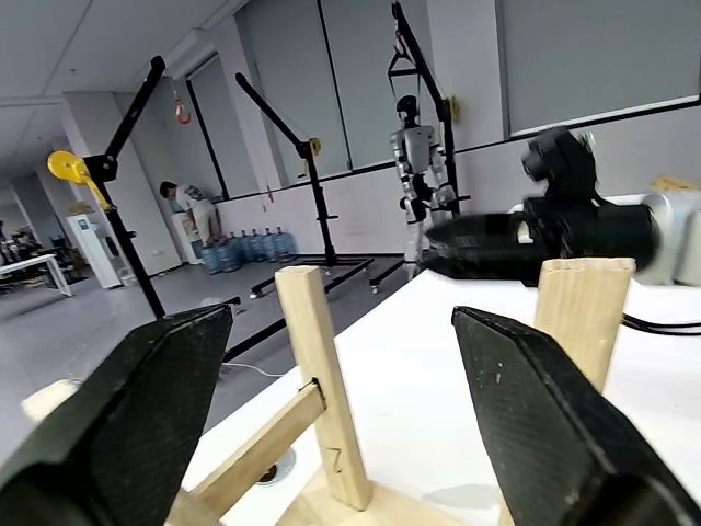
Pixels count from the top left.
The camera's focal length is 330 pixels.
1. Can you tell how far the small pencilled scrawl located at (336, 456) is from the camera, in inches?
It's 11.1 in away.
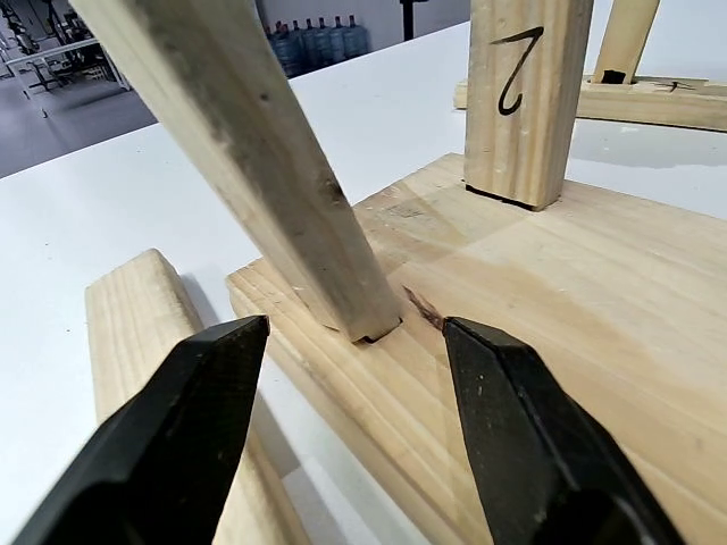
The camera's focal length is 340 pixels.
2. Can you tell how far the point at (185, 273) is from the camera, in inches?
It's 7.4 in away.
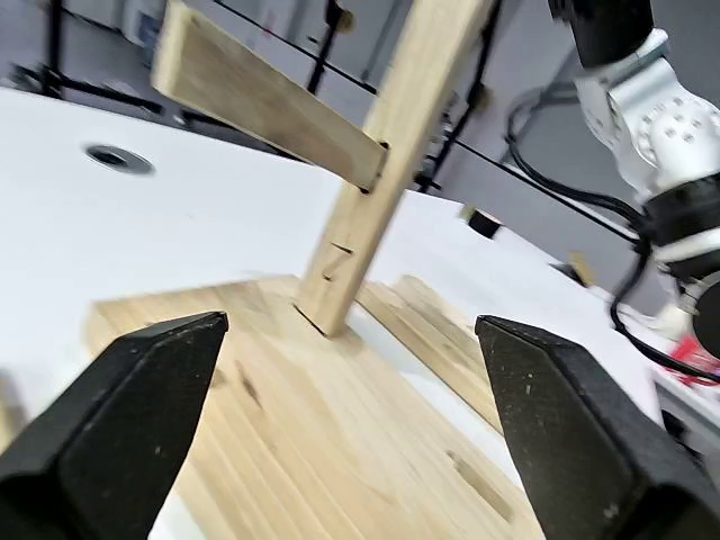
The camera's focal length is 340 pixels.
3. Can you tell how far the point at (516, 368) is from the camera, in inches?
It's 3.0 in away.
